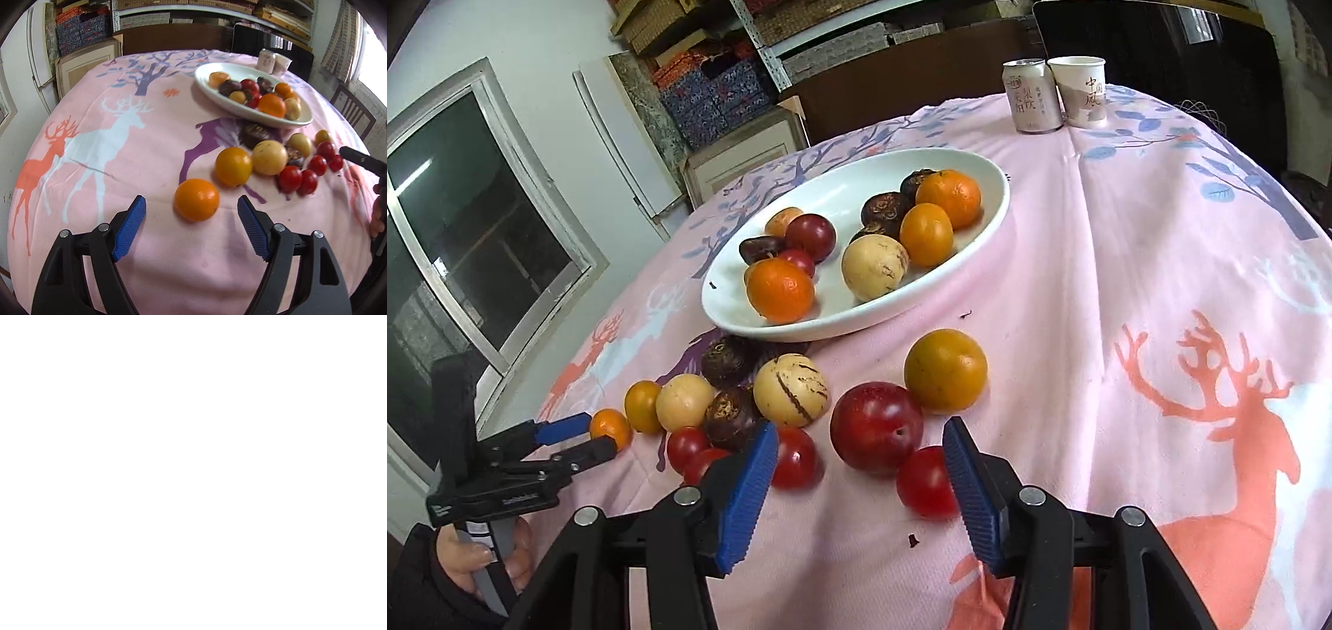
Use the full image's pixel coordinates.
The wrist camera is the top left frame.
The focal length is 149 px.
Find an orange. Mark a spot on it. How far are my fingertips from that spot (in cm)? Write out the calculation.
Where the fingertips would meet: pixel (191, 198), depth ≈ 13.1 cm
Orange: pixel (196, 200), depth ≈ 10.9 cm
Ahead = object depth - fingertip depth = 10.9 - 13.1 = -2.2 cm
Right of the fingertips ≈ 0.4 cm
Down from the fingertips ≈ -0.5 cm
Distance = sqrt(ahead^2 + right^2 + down^2) = sqrt((-2.2)^2 + 0.4^2 + (-0.5)^2) = 2.3 cm
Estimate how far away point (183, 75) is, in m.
0.32
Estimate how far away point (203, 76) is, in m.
0.27
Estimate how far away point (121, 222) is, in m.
0.08
